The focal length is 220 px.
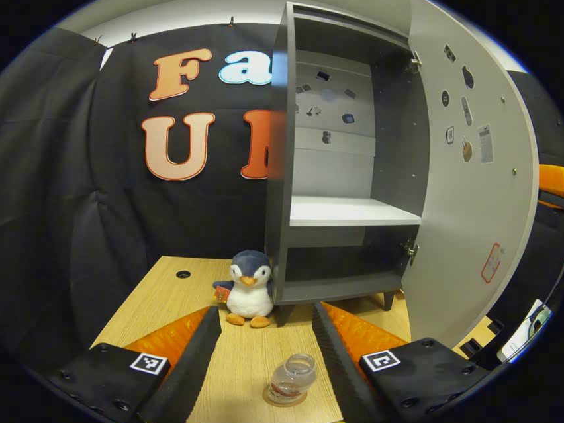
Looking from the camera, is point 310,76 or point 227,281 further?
point 310,76

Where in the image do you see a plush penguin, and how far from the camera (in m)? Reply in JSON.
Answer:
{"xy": [250, 288], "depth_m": 0.458}

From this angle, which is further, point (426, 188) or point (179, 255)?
point (179, 255)

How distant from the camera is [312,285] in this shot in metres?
0.472

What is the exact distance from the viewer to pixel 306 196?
65.0 centimetres

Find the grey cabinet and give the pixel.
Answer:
(280,171)

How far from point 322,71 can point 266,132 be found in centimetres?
33.9

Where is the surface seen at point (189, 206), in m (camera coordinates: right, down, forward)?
(-0.366, -0.021, 0.776)

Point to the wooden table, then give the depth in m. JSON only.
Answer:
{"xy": [171, 296], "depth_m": 0.526}

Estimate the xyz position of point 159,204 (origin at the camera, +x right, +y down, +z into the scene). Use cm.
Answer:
(-50.9, -3.5, 76.6)

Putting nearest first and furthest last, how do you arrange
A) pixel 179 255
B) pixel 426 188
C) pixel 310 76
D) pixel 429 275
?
pixel 429 275, pixel 426 188, pixel 310 76, pixel 179 255

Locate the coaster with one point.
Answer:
[282,401]

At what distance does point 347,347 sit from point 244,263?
384 millimetres

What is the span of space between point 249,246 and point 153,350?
78.4cm

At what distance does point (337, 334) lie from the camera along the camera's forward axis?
0.324ft

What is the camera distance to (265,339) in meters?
0.418

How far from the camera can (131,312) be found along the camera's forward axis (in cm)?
40.6

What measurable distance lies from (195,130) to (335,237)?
68.7 cm

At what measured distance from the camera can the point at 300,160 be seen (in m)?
0.639

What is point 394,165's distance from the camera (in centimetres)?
56.2

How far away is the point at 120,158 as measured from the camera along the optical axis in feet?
2.227

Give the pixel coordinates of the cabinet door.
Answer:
(469, 190)
